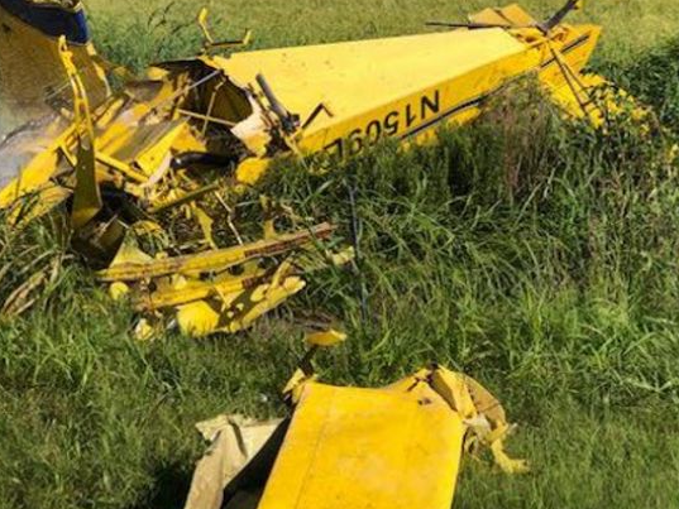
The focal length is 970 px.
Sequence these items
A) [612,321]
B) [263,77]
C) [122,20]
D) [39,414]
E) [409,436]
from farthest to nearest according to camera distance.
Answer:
[122,20]
[263,77]
[612,321]
[39,414]
[409,436]

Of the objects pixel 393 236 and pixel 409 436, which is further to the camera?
pixel 393 236

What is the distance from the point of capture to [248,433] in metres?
3.01

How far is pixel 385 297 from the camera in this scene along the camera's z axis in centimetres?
463

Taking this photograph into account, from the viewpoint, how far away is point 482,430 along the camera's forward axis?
130 inches

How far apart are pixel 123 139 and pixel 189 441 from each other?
203cm

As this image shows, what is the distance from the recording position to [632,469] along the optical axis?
3319 millimetres

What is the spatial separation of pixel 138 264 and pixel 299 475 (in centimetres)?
181

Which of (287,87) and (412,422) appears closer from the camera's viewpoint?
(412,422)

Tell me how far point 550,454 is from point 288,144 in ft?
7.55

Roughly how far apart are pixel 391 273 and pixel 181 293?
1.09 meters

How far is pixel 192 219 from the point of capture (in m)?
4.78

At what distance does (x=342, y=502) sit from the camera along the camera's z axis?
246 cm

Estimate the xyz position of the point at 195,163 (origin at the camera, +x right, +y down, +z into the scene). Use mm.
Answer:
(-754, -476, 5046)

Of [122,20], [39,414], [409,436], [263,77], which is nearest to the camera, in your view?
[409,436]

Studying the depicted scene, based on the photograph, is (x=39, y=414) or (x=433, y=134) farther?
(x=433, y=134)

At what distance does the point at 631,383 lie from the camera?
392cm

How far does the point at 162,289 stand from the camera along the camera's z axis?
4.19m

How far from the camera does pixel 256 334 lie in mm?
4283

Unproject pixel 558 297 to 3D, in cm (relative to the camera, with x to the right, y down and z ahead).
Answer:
(102, 20, 455)

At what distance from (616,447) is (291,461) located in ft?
4.66

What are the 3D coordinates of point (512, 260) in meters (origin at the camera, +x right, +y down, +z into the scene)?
(0.89, 0.03, 5.02)

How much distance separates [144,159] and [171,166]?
194 mm
